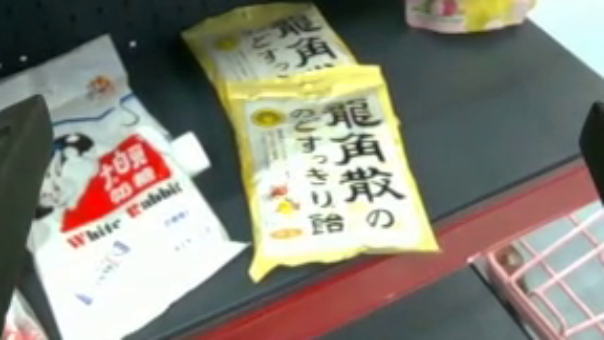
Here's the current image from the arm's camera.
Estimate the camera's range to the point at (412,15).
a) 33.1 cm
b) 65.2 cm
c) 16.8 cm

b

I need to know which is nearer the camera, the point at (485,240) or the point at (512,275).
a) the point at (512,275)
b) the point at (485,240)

b

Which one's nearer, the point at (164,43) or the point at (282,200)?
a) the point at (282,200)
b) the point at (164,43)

a

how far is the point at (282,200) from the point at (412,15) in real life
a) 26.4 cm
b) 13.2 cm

a

